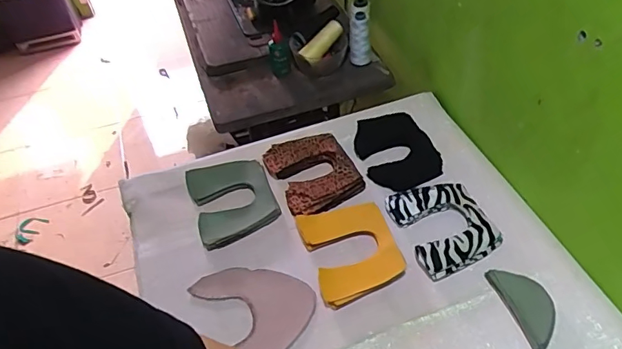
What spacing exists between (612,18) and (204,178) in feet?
2.045

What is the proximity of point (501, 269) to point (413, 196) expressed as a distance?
0.560 feet

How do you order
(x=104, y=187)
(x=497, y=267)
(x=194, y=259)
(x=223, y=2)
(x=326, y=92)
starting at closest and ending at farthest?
1. (x=497, y=267)
2. (x=194, y=259)
3. (x=326, y=92)
4. (x=223, y=2)
5. (x=104, y=187)

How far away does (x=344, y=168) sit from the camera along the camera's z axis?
824 millimetres

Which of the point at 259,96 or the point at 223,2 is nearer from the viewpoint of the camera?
the point at 259,96

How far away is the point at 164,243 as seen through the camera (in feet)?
2.622

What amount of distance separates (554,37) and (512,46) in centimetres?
11.4

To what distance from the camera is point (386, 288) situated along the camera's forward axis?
691 millimetres

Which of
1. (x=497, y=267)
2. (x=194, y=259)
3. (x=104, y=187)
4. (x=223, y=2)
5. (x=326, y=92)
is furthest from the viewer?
(x=104, y=187)

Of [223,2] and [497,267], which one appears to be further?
[223,2]

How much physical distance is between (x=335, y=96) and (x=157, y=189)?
428 mm

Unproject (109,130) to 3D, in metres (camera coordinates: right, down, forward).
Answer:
(-0.927, -0.203, 2.251)

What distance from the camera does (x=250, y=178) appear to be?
0.846 m

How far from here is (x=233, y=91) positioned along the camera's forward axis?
1.058 meters

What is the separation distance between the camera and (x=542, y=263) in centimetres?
71.7

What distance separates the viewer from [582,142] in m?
0.643

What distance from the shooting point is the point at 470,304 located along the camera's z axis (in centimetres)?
66.7

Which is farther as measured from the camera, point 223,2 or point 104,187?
point 104,187

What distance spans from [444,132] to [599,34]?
1.161 feet

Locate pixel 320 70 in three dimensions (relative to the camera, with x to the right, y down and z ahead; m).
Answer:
(0.021, -0.229, 1.078)

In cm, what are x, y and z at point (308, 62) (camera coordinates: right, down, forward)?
(-0.6, -24.6, 106.9)

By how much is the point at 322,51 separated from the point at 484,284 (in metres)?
0.606

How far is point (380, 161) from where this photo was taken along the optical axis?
2.843ft
